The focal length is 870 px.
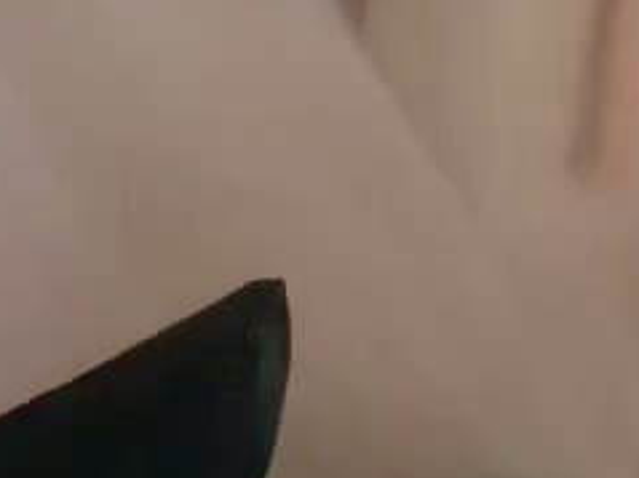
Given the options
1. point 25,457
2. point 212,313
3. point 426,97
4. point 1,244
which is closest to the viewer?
point 25,457

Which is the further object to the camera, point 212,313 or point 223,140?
point 223,140

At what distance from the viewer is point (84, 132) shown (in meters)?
0.198

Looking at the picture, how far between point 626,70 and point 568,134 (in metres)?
0.030

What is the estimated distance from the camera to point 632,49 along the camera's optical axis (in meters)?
0.264

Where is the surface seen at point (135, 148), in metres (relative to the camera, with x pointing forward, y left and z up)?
(0.200, 0.039, 0.020)

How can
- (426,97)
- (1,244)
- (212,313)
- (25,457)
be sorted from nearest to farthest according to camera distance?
(25,457)
(212,313)
(1,244)
(426,97)

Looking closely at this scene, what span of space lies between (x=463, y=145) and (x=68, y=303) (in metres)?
0.120

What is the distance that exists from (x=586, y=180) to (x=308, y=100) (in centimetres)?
10.8

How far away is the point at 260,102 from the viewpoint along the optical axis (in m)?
0.203

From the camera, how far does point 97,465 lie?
69 mm

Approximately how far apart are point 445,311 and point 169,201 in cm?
7.0

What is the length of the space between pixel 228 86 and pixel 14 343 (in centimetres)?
7.0

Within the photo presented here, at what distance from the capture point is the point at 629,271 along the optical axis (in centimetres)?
27.3

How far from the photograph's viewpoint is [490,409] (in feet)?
0.725

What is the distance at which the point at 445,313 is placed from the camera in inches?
8.51

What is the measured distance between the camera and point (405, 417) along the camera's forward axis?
21.7 centimetres

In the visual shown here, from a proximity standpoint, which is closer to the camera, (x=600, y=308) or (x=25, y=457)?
(x=25, y=457)

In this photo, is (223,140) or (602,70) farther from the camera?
(602,70)

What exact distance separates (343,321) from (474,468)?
52mm

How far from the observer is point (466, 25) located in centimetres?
25.5

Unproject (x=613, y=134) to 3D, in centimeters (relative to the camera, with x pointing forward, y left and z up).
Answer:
(26.7, -9.5, 3.3)

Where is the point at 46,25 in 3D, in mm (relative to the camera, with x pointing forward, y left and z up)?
(195, 56, 46)
